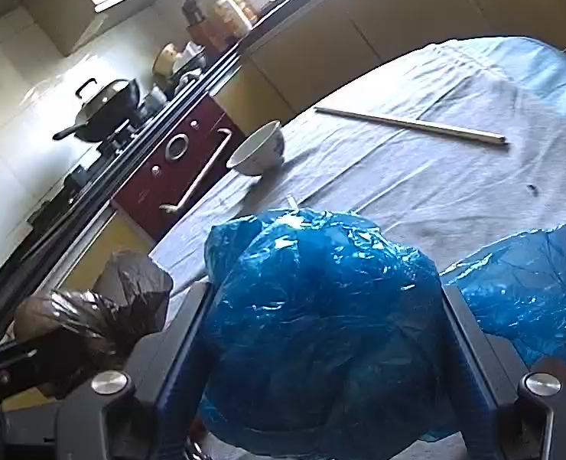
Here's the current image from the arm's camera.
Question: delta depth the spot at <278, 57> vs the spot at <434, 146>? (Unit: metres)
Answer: 1.263

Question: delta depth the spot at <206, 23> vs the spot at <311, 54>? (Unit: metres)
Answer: 0.466

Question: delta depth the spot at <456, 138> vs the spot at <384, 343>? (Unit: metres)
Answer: 0.359

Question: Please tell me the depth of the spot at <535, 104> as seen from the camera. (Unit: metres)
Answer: 0.362

